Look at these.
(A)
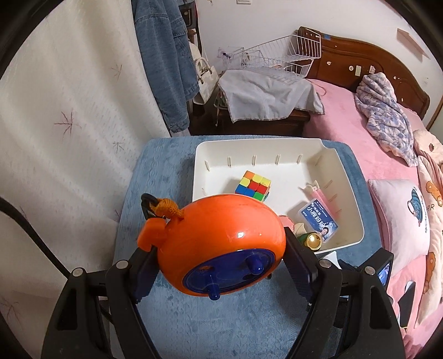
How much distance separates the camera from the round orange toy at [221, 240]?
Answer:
7.5 cm.
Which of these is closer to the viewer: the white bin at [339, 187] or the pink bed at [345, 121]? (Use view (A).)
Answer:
The white bin.
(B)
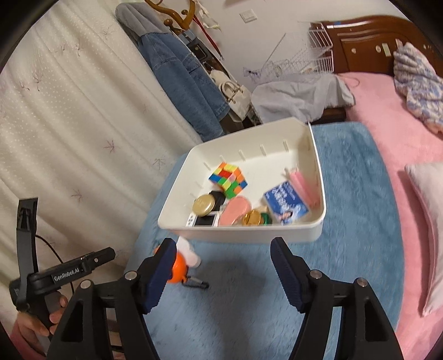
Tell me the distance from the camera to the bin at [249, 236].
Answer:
24.9 cm.
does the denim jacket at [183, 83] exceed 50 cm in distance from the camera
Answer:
Yes.
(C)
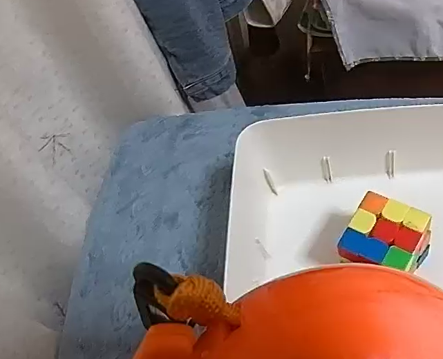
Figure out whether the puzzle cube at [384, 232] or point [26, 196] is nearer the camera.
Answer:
The puzzle cube at [384, 232].
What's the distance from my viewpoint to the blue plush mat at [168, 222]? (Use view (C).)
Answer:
42.2 cm.
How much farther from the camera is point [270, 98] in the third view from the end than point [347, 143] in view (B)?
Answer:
45.0 cm.
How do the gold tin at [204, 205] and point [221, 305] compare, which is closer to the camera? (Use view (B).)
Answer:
Point [221, 305].
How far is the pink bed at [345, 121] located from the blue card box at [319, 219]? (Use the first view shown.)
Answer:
69.8 cm.
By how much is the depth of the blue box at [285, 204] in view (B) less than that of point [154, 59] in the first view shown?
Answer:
15.3 cm.
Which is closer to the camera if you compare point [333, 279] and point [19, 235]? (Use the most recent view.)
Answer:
Point [333, 279].
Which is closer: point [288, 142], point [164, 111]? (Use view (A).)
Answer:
Point [288, 142].
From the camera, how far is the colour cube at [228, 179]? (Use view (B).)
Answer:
34.9 cm.
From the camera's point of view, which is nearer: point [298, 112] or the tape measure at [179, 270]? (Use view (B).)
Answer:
The tape measure at [179, 270].
